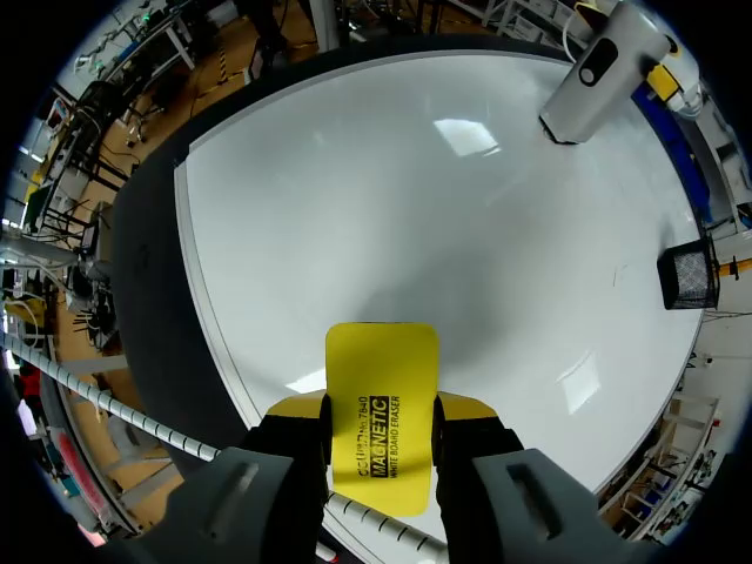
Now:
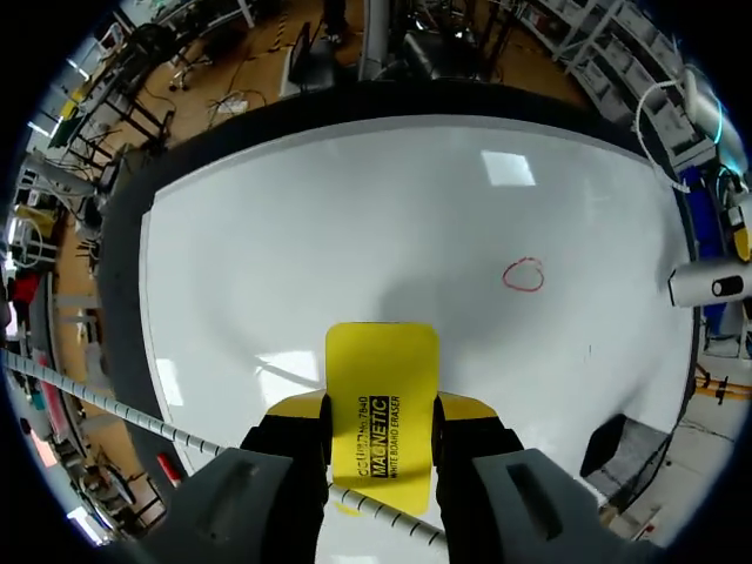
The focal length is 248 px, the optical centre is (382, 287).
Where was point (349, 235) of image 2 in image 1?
[430, 113]
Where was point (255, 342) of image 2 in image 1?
[372, 210]
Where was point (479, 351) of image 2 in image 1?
[557, 182]
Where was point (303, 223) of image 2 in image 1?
[387, 111]
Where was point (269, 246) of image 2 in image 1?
[361, 130]
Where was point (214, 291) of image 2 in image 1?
[304, 182]
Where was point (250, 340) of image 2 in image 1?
[366, 210]
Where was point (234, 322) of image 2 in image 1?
[339, 200]
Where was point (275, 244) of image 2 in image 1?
[367, 128]
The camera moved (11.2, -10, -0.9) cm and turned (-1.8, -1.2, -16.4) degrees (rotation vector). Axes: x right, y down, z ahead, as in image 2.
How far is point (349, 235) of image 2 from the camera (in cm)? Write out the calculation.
Match in image 1: (430, 113)
Lens distortion: too large to triangulate
Depth by eye: about 17.9 cm
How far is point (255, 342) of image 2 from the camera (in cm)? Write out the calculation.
Match in image 1: (372, 210)
Lens distortion: too large to triangulate
Depth by eye: about 17.3 cm
